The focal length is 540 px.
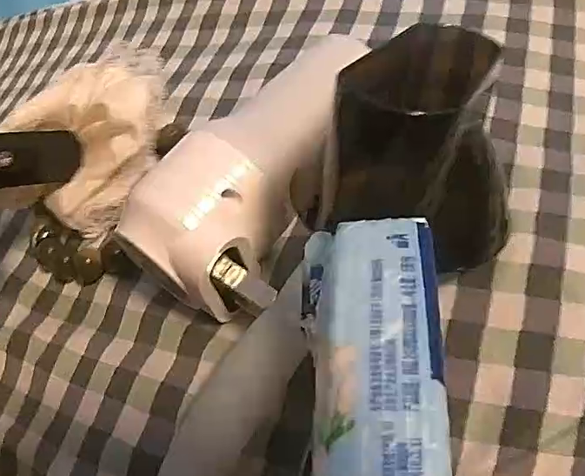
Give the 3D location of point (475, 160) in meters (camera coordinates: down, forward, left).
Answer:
(-0.019, 0.122, -0.043)

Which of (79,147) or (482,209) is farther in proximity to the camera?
(79,147)

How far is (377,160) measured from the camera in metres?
0.12

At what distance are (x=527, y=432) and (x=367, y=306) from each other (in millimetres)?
52

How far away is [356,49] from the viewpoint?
18.1cm

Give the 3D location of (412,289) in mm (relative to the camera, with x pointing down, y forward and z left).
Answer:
(9, 93, -21)

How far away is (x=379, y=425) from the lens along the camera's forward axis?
0.08 metres

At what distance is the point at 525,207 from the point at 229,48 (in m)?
0.16

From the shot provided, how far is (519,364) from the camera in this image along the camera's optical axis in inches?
4.60

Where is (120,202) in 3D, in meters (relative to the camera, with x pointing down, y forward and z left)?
(-0.013, 0.177, 0.059)

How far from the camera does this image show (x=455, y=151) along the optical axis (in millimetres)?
119

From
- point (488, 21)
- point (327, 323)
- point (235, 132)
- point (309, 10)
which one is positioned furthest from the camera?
point (309, 10)

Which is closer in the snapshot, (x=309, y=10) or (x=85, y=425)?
(x=85, y=425)

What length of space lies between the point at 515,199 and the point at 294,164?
66mm

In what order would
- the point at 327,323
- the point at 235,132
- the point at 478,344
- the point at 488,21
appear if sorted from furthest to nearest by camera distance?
the point at 488,21 → the point at 235,132 → the point at 478,344 → the point at 327,323

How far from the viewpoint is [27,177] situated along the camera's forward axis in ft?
0.52

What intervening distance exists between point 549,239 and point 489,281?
0.074 ft

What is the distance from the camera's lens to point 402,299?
92mm

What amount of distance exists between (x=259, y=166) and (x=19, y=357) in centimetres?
10.5

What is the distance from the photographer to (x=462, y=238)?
0.13 meters

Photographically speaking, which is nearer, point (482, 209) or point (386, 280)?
point (386, 280)

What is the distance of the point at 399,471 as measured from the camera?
7.3cm

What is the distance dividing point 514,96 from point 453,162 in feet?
0.25
